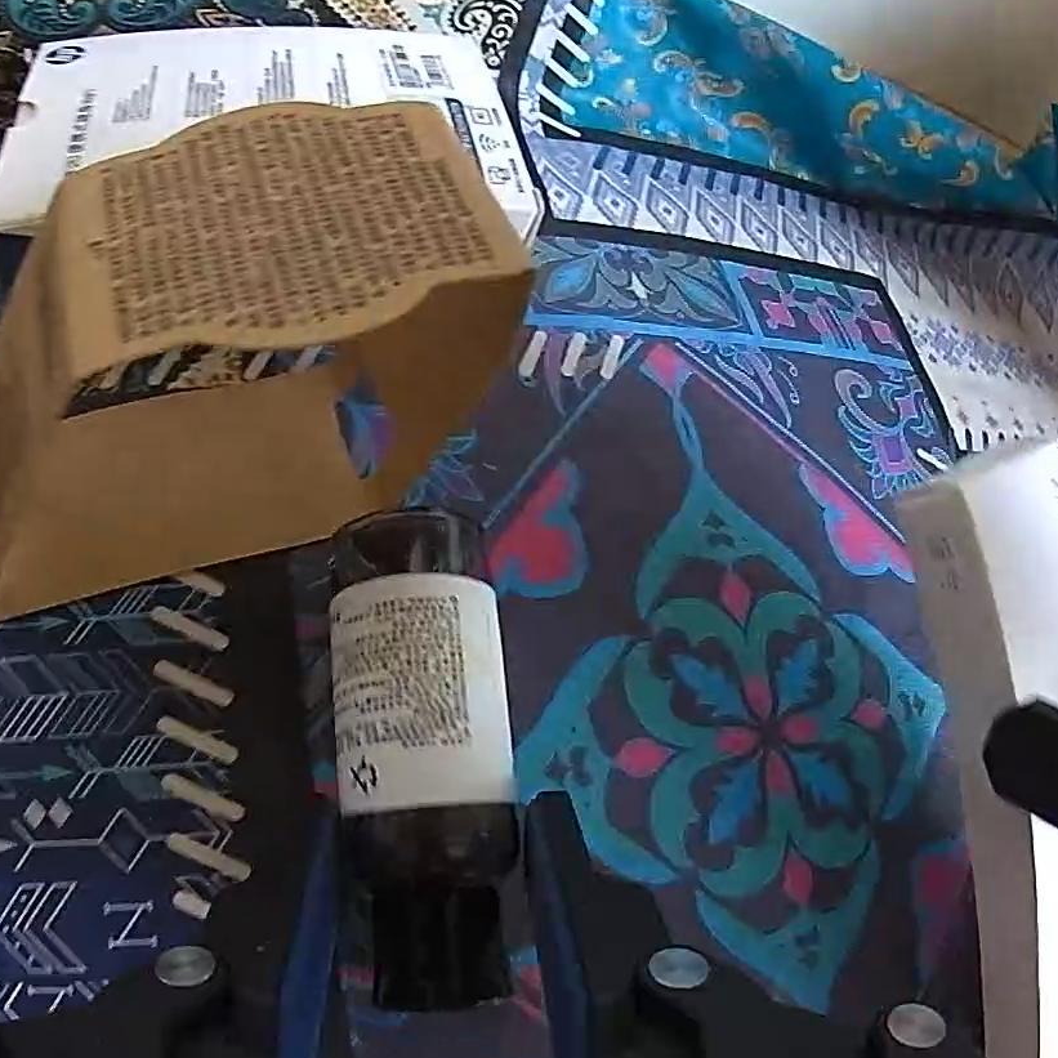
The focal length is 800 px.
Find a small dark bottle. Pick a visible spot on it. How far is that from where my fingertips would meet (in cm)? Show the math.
Where the fingertips would meet: pixel (441, 831), depth ≈ 13.1 cm
Small dark bottle: pixel (420, 699), depth ≈ 10.7 cm
Ahead = object depth − fingertip depth = 10.7 − 13.1 = -2.4 cm
Right of the fingertips ≈ -0.3 cm
Down from the fingertips ≈ -2.5 cm
Distance = √(ahead² + right² + down²) = √((-2.4)² + (-0.3)² + (-2.5)²) = 3.5 cm
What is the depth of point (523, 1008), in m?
0.111
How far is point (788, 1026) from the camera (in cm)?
6.7
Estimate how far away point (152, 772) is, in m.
0.110
